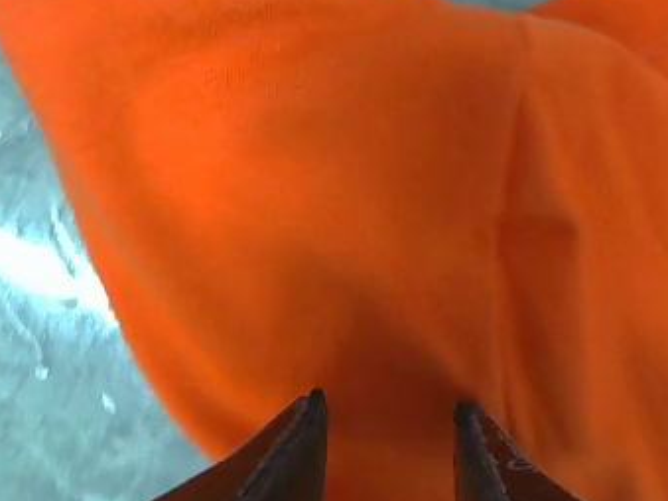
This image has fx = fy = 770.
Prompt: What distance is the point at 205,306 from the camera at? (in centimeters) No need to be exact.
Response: approximately 15 centimeters

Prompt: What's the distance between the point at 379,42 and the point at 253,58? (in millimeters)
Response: approximately 23 millimeters

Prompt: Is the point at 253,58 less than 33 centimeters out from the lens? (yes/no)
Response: yes

